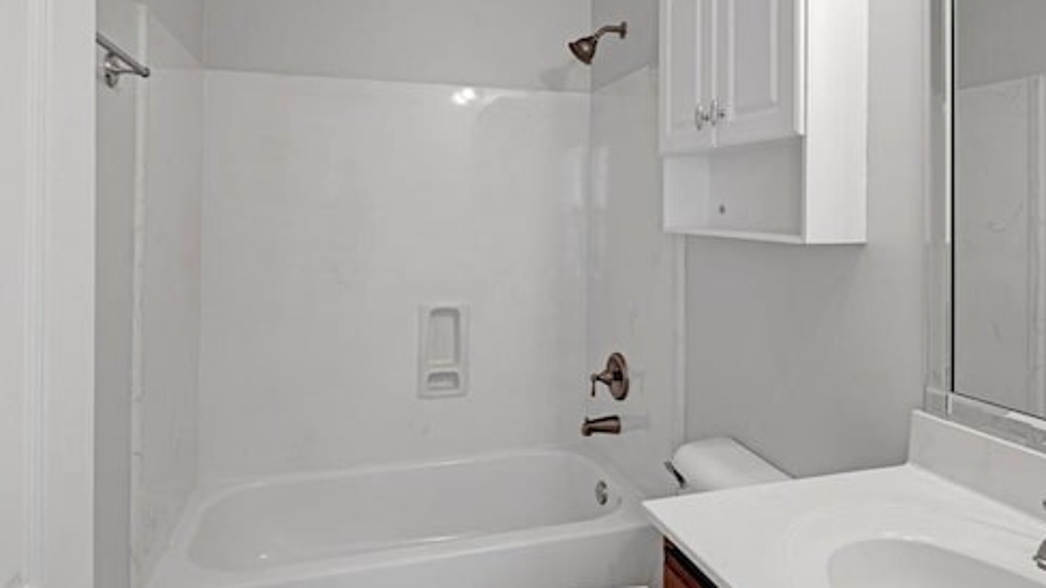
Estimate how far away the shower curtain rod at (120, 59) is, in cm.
142.3
